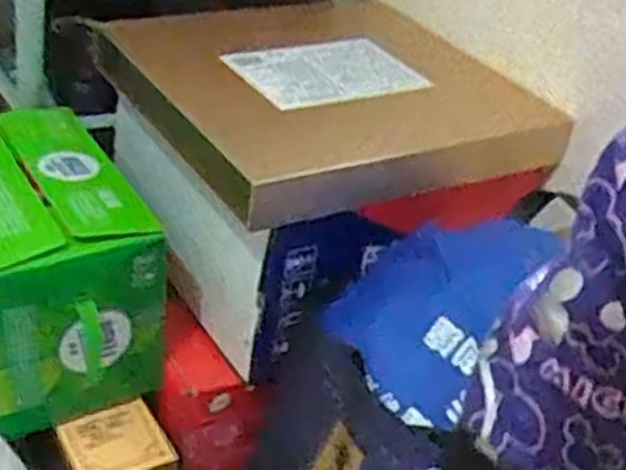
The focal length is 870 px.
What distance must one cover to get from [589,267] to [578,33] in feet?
2.150

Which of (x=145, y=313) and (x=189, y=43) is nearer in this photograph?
(x=145, y=313)

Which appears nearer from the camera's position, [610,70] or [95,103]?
[610,70]

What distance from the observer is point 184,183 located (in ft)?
3.103

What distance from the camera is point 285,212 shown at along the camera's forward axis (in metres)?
0.768

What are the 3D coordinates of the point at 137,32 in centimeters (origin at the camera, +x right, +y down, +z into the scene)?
(-22.1, -25.5, 107.9)

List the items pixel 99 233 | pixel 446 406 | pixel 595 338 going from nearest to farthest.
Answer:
pixel 595 338 → pixel 446 406 → pixel 99 233

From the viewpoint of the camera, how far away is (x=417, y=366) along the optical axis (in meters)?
0.744

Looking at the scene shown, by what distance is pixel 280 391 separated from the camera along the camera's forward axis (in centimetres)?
95.3

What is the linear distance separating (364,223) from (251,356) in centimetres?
17.7

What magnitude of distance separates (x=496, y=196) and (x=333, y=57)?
244mm

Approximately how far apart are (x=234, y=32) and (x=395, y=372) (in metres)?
0.569

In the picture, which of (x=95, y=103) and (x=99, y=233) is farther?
(x=95, y=103)

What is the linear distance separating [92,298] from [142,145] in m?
0.258

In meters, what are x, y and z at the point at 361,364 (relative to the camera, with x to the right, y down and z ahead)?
(0.042, 0.113, 0.760)

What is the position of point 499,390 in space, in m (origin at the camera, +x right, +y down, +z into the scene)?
(0.074, 0.062, 0.348)

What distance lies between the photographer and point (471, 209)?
3.056 ft

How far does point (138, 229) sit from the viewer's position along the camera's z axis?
837 mm

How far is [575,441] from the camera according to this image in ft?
1.063

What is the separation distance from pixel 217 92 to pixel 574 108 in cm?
46.7

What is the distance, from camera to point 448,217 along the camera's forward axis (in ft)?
3.009

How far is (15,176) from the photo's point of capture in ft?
2.903

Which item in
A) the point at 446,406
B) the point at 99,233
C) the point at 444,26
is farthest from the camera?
the point at 444,26
